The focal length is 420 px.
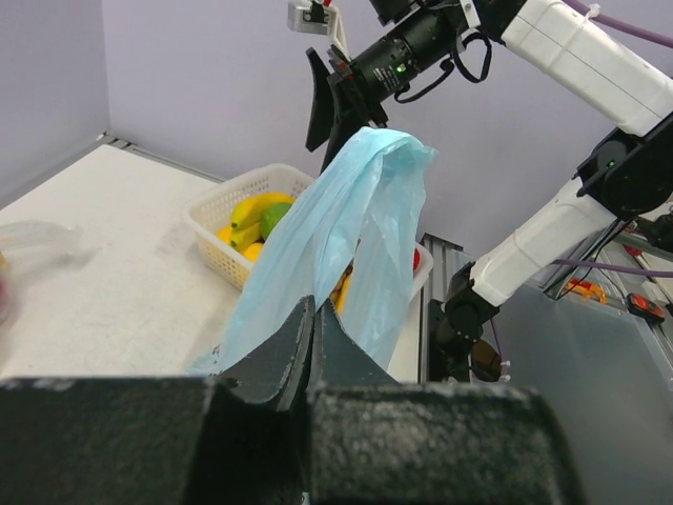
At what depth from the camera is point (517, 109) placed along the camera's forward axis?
72.6cm

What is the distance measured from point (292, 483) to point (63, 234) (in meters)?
0.604

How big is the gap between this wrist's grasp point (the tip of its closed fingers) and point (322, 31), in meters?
0.354

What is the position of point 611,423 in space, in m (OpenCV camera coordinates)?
(0.456, 0.274, 0.672)

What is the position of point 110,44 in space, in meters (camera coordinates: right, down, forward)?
(-0.435, -0.413, 0.795)

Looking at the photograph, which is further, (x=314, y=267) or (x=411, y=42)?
(x=411, y=42)

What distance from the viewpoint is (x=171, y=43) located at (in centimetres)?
77.3

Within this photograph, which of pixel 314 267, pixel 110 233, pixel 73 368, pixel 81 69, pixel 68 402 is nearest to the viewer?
pixel 68 402

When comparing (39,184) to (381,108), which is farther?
(39,184)

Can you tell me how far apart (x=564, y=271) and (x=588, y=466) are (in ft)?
1.352

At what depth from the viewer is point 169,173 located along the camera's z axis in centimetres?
83.5

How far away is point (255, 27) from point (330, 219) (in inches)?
28.51

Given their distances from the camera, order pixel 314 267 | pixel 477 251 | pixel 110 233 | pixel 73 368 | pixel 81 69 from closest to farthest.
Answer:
pixel 314 267 < pixel 73 368 < pixel 110 233 < pixel 81 69 < pixel 477 251

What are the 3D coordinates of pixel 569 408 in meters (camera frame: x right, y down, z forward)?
(0.385, 0.248, 0.669)

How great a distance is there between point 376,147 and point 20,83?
74.4 centimetres

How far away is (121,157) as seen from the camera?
829 millimetres

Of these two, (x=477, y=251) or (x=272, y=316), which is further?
(x=477, y=251)

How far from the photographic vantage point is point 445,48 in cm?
42.9

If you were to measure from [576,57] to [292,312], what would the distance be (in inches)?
15.93

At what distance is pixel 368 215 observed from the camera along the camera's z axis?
162 mm

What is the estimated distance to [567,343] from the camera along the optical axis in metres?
0.792

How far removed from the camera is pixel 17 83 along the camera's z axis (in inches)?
24.80

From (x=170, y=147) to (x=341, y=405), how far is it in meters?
0.983

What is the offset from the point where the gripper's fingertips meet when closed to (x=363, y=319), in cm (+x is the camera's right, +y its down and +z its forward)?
(1.7, 0.9, 2.5)

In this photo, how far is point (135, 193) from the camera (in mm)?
760

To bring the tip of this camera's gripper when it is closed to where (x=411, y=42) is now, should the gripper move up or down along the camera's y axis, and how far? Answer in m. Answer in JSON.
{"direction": "up", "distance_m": 0.237}

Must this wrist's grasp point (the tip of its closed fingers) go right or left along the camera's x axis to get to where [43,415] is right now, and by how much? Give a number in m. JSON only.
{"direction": "left", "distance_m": 0.017}
